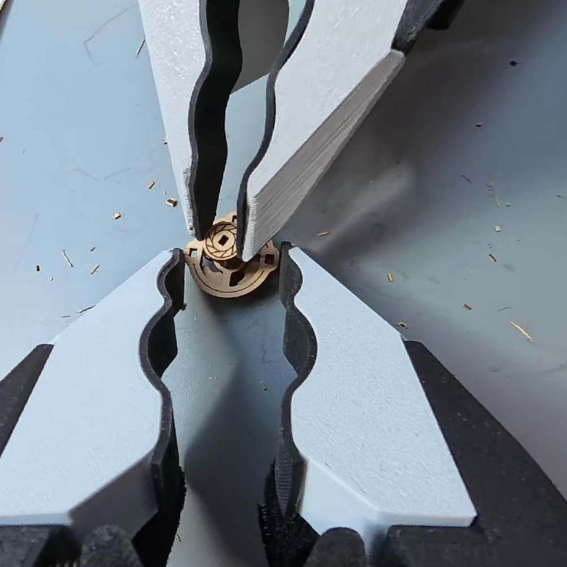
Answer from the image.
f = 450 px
1. What's the distance from my viewpoint to pixel 54,16?
A) 8.0 inches B) 15.8 inches C) 60.7 inches D) 30.9 inches
A)
2. Guess how far pixel 123,169 is from the lens.
A) 4.1 inches B) 6.9 inches
B)
3. For pixel 253,245 and pixel 7,187, which is farther from the camera?
A) pixel 253,245 B) pixel 7,187
B)
4. At what distance from the camera does pixel 330,229 appear?
A) 3.9 inches B) 6.2 inches
B)
